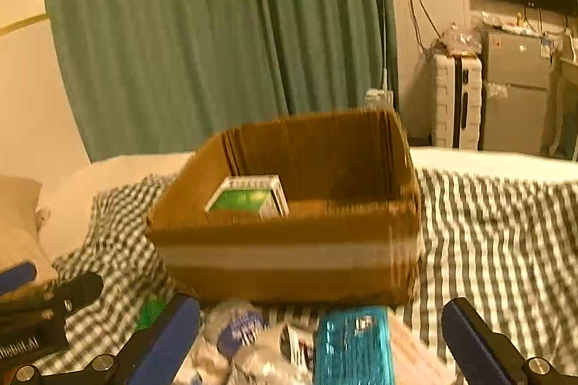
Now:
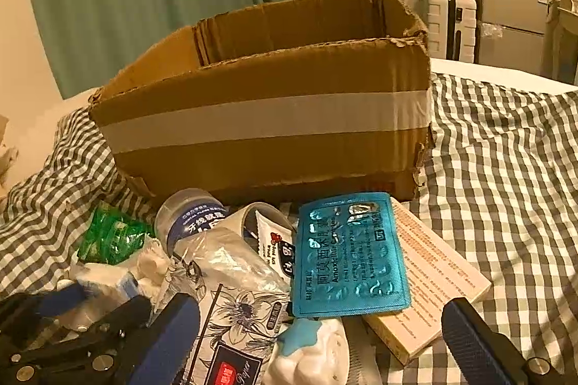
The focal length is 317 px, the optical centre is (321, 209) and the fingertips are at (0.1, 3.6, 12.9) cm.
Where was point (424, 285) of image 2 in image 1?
[407, 379]
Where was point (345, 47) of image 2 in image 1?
[354, 214]
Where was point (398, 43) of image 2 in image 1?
[393, 211]
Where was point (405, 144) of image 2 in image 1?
[399, 273]
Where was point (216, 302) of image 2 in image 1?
out of view
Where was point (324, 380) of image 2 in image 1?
out of view
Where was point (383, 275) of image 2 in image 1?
[377, 374]
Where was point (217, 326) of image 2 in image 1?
out of view
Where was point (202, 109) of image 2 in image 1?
[242, 248]
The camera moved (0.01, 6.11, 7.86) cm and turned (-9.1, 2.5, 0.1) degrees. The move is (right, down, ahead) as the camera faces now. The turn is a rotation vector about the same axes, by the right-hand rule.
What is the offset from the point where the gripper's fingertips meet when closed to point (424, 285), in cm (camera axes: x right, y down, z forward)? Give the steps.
Same point in image 1: (407, 379)
Lens distortion: too large to triangulate
Depth by eye: about 18.5 cm
Right of the camera: about 6.4 cm
Down from the camera: about 4.7 cm
Offset = (right, down, depth) - fingertips = (6.4, 4.7, 18.5) - (0.1, 3.6, 12.9) = (6.3, 1.1, 5.6) cm
Between the fingers? no
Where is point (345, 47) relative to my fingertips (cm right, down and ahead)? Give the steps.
Same point in image 1: (354, 214)
Lens distortion: too large to triangulate
Depth by eye: about 17.3 cm
Right of the camera: about 1.4 cm
Down from the camera: about -9.8 cm
Offset = (right, down, depth) - fingertips = (1.4, -9.8, 17.3) - (0.1, 3.6, 12.9) = (1.3, -13.4, 4.4) cm
Between the fingers? no
